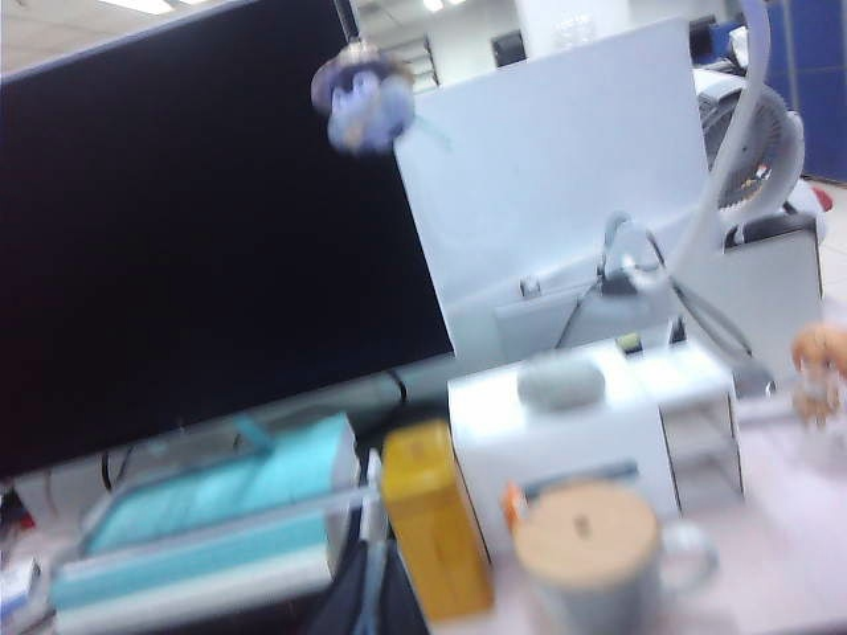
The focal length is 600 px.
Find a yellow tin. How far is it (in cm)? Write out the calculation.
Location: (430, 536)
Opposite edges: (394, 534), (471, 511)
Apparent span = √((471 - 394)² + (534 - 511)²) = 80 px
Real span ≈ 6.3 cm
Distance from the camera = focal length × real span / apparent span = 600 × 6.3 / 80 = 47.2 cm
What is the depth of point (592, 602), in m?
0.40
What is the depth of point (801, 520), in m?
0.49
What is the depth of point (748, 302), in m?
0.65
